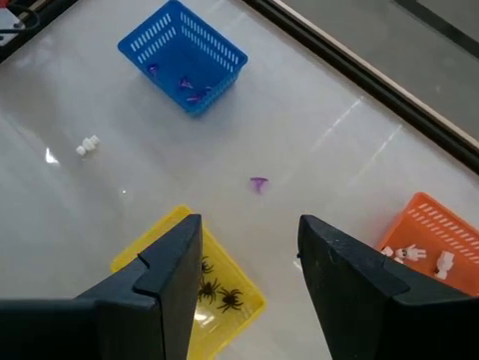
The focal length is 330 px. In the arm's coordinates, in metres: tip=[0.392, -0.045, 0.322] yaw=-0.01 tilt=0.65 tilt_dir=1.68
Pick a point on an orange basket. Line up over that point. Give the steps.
Orange basket: pixel (455, 245)
Going straight down, the gripper lands at: (257, 263)
Gap right in the picture ≈ 0.251 m
Gap up in the picture ≈ 0.022 m
Picture right, in the arm's axes = (cos(yaw), sin(yaw)) = (cos(-0.01), sin(-0.01)) = (1.000, -0.010)
Picture up, in the arm's axes = (-sin(yaw), cos(yaw)) = (0.010, 1.000)
Move = gap right × picture right + gap up × picture up = 0.251 × (1.000, -0.010) + 0.022 × (0.010, 1.000) = (0.251, 0.019) m
Goal = tip + move = (0.392, -0.045) + (0.251, 0.019) = (0.643, -0.026) m
Distance to move = √(0.251² + 0.019²) = 0.252 m
Already lined up (within 0.02 m)? 0.252 ≥ 0.02, so no
